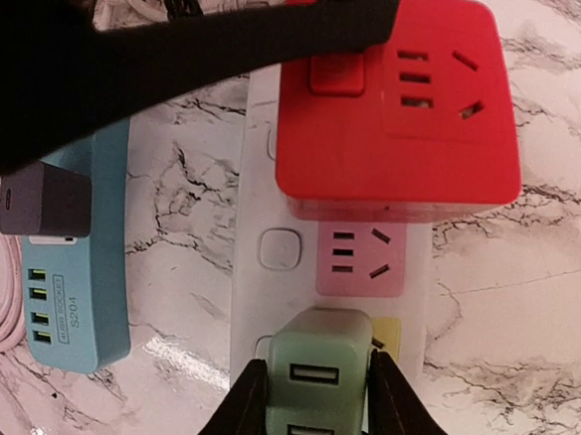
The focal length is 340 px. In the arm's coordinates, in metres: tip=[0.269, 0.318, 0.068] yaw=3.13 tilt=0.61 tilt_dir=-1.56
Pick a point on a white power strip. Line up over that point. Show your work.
White power strip: at (277, 257)
Where the gripper would land: (313, 373)
Error right in the image ≈ -0.014 m
Error up in the image ≈ 0.036 m
Image right, in the arm's axes = (cos(yaw), sin(yaw)) = (cos(3.13), sin(3.13)) = (-1.000, 0.012)
Image up, in the arm's axes = (-sin(yaw), cos(yaw)) = (-0.012, -1.000)
Move = error right · image right + error up · image up = -0.014 · (-1.000, 0.012) + 0.036 · (-0.012, -1.000) = (0.014, -0.036) m
New position = tip + move = (0.269, 0.318) + (0.014, -0.036) = (0.283, 0.282) m
Length of the move = √(0.014² + (-0.036)²) = 0.039 m
Already lined up (within 0.02 m)? 0.039 ≥ 0.02, so no
